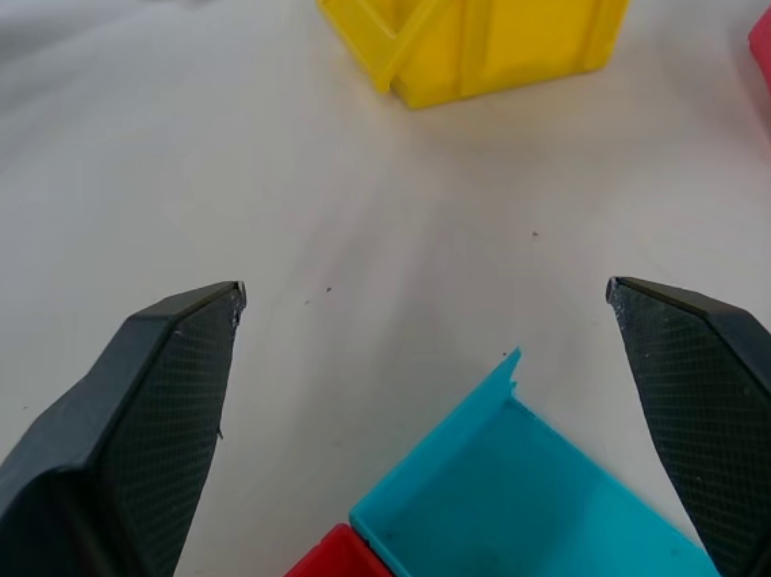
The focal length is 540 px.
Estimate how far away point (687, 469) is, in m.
0.077
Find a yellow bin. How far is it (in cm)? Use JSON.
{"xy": [445, 22], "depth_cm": 26.3}
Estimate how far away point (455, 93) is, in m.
0.302
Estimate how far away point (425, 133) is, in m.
0.289
